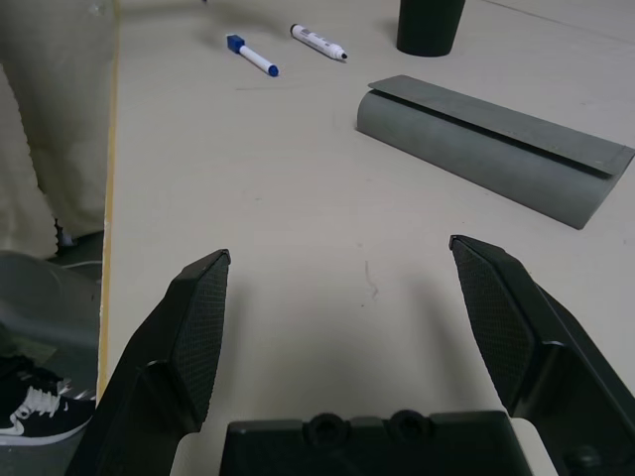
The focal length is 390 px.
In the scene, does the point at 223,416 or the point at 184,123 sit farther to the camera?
the point at 184,123

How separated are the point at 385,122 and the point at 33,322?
29.9cm

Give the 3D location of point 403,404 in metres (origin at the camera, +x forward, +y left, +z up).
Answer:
(0.135, -0.032, -0.058)

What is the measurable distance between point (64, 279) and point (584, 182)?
0.395 m

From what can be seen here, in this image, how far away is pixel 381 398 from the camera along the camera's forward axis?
0.446 ft

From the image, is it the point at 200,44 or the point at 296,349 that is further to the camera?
the point at 200,44

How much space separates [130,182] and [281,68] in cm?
20.8

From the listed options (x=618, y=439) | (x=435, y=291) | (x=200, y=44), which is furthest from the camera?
(x=200, y=44)

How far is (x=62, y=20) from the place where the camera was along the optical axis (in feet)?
2.841

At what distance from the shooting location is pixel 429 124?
233 millimetres

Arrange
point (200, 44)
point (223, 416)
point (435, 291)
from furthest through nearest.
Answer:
1. point (200, 44)
2. point (435, 291)
3. point (223, 416)

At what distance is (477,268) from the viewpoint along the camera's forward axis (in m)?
0.110

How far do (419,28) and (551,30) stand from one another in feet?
0.772

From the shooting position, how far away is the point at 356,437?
2.46 inches

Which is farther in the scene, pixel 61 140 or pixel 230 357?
pixel 61 140

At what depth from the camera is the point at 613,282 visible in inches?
7.25

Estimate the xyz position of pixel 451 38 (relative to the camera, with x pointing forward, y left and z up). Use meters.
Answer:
(0.400, -0.144, 0.206)

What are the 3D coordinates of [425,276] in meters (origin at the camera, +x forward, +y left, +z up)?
(0.179, -0.052, -0.018)

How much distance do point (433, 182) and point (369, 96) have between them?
0.073m

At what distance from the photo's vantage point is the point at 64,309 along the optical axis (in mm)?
326

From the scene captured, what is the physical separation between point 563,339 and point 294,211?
146mm

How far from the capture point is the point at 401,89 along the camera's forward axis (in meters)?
0.255

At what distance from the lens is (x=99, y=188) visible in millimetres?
1117
